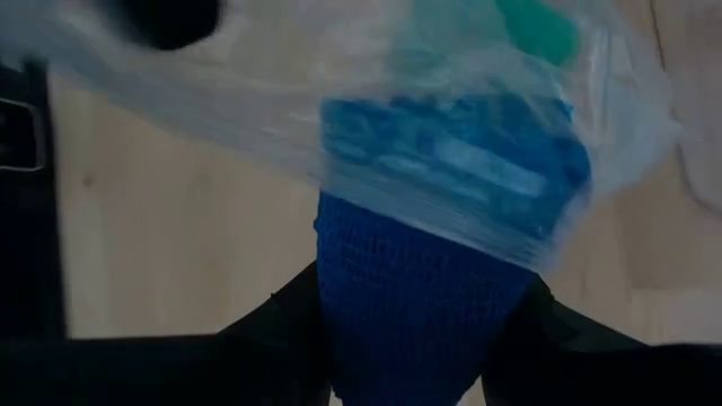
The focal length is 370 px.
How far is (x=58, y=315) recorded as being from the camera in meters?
0.240

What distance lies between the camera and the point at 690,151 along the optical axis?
0.177 meters

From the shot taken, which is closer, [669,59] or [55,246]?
[669,59]

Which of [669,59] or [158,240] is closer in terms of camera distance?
[669,59]

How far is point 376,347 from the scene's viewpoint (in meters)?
0.071

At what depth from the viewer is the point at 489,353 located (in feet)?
0.249

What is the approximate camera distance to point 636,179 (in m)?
0.181

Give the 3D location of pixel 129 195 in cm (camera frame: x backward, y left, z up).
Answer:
(-23.3, 15.1, 0.5)

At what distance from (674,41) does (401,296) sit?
0.685 feet

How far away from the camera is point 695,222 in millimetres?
176

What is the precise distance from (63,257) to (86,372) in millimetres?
269

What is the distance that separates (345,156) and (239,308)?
185mm

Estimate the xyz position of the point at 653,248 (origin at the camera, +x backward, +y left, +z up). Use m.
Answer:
(-0.179, -0.143, -0.022)

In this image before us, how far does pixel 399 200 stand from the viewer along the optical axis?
0.060 metres

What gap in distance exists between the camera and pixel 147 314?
0.229 m

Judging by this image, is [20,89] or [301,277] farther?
[20,89]

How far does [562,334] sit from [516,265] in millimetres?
14

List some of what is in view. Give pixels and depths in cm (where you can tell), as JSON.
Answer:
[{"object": "bandage", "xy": [417, 305], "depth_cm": 6.5}, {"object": "clear plastic bag", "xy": [340, 103]}]
